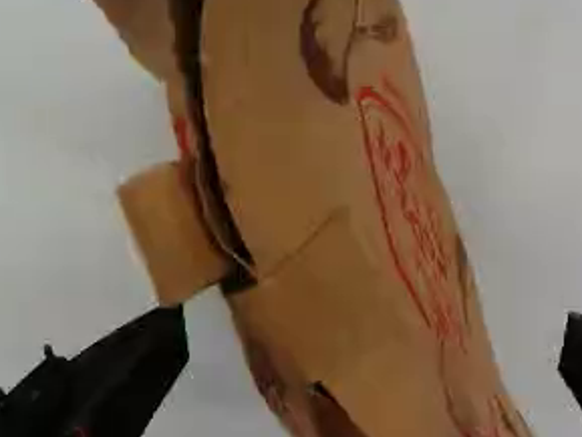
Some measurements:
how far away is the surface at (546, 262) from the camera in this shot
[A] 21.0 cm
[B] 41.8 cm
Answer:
B
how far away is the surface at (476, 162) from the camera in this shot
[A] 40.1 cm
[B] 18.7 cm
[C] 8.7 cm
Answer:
A
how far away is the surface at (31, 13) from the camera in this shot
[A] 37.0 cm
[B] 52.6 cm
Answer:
A
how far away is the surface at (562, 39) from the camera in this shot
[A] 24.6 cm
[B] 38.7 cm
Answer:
B
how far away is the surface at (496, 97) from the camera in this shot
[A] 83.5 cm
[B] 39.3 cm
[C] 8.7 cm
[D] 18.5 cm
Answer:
B
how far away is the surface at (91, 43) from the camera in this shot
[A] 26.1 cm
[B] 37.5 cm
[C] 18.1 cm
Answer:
B
